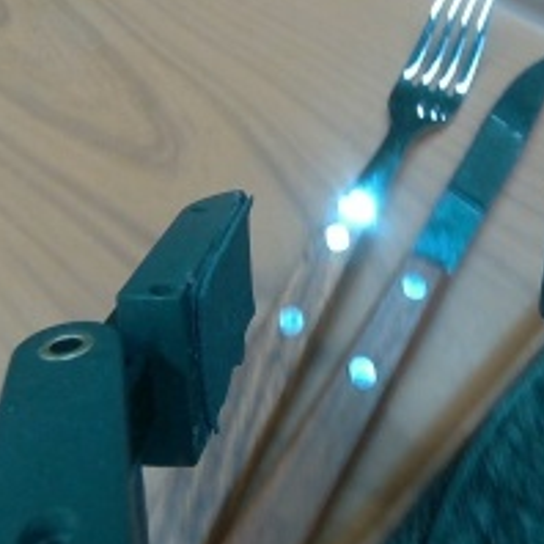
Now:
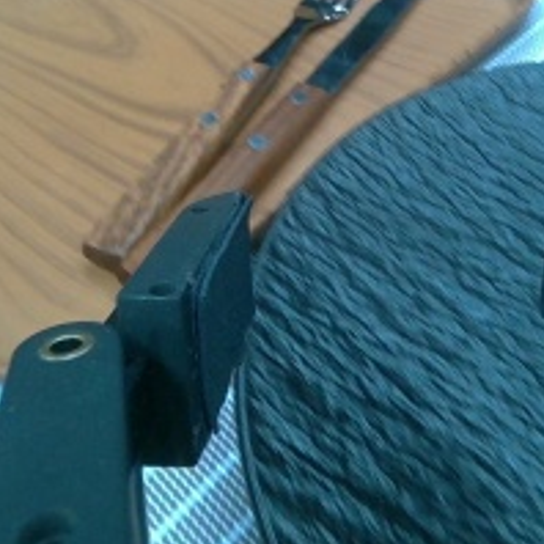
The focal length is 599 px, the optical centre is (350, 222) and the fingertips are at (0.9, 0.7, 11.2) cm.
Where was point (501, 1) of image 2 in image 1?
out of view
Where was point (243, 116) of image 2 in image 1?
[335, 309]
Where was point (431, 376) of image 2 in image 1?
out of view
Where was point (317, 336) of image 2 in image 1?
out of view
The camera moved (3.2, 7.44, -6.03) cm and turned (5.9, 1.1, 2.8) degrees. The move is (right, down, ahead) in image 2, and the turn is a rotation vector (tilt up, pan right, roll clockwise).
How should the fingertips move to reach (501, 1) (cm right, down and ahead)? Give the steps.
Same point in image 1: out of view, so can't triangulate
Depth: about 26.7 cm
Right of the camera = (x - centre x) * depth / focal length = (501 - 350) * 26.7 / 599 = 6.7 cm
Down from the camera = (y - centre y) * depth / focal length = (1 - 222) * 26.7 / 599 = -9.9 cm
Offset = (right, down, depth) - fingertips = (6.7, -9.9, 26.7) - (0.9, 0.7, 11.2) = (5.8, -10.6, 15.5) cm
Between the fingers? no
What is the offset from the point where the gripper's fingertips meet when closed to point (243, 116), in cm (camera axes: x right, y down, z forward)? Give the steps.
Same point in image 1: (335, 309)
Lens distortion: small
Corrected for the turn = (335, 309) rotated by (-5.9, -1.1, -2.8) degrees = (329, 374)
Shift in y = 374 - 116 = 258 px
Pixels from centre = 374 - 222 = 152 px
Depth = (focal length * move down - pixels from centre * move ahead) / shift = (599 * 7.44 - 152 * (-6.03)) / 258 = (4456.56 - (-916.56)) / 258 = 5373.12 / 258 = 20.8 cm
Right of the camera = (x - centre x) * depth / focal length = (243 - 350) * 20.8 / 599 = -3.7 cm
Down from the camera = (y - centre y) * depth / focal length = (116 - 222) * 20.8 / 599 = -3.7 cm
Offset = (right, down, depth) - fingertips = (-3.7, -3.7, 20.8) - (0.9, 0.7, 11.2) = (-4.6, -4.4, 9.6) cm
Between the fingers? no
